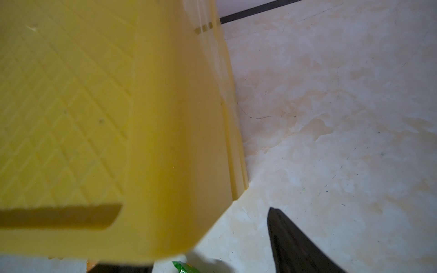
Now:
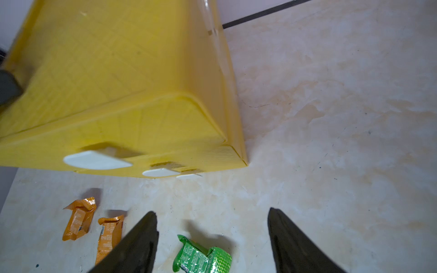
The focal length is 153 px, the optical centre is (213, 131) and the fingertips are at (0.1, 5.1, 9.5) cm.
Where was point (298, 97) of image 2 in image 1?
[305, 109]
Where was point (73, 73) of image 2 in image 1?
[14, 128]
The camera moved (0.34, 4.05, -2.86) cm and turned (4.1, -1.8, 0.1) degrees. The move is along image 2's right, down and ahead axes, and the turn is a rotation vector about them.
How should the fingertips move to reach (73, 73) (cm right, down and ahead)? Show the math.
Match in image 1: (14, 128)
Lens distortion: small
Without the rotation = (14, 128) rotated by (-4.1, 1.8, -0.1) degrees = (26, 139)
Shift in y = 139 - 73 = 66 px
Pixels from centre = 139 - 131 = 8 px
Depth = (focal length * move down - pixels from centre * move ahead) / shift = (153 * 4.05 - 8 * (-2.86)) / 66 = (619.65 - (-22.88)) / 66 = 642.53 / 66 = 9.7 cm
Right of the camera ≈ -8.9 cm
Down from the camera ≈ -3.4 cm
From the fingertips = (right, down, depth) - fingertips = (-8.9, -3.4, 9.7) - (0.1, 5.1, 9.5) = (-9.0, -8.5, 0.2) cm
Would closing now pinch that exact spot? no
